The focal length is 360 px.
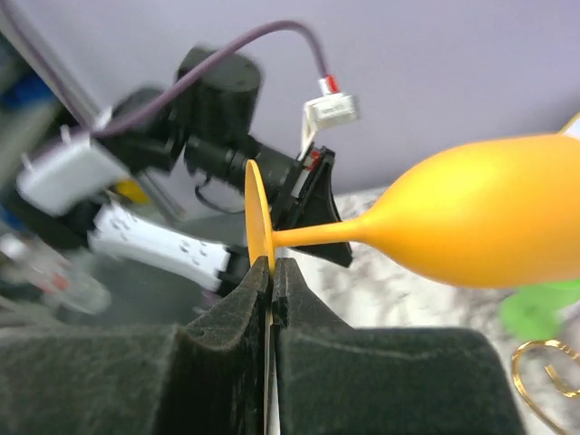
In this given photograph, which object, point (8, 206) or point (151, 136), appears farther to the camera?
point (8, 206)

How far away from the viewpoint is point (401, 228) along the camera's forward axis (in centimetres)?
16.5

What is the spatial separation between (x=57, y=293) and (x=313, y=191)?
2.115 ft

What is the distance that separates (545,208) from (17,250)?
75.9 cm

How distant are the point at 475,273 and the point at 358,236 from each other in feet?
0.183

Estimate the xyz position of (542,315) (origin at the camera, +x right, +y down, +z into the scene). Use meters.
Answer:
(0.374, 0.144, 0.525)

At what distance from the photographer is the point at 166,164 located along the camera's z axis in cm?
35.0

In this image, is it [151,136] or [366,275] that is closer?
[151,136]

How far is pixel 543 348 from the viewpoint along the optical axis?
0.500m

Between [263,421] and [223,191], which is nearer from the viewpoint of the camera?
[263,421]

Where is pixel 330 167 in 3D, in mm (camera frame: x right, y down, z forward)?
(37, -49, 338)

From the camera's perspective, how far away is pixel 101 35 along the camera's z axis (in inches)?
23.06

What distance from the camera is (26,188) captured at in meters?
0.437

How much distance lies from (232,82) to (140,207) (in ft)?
2.329

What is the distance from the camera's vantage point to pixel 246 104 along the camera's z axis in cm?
30.4

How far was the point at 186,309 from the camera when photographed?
691 mm

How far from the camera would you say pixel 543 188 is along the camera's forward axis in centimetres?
15.2
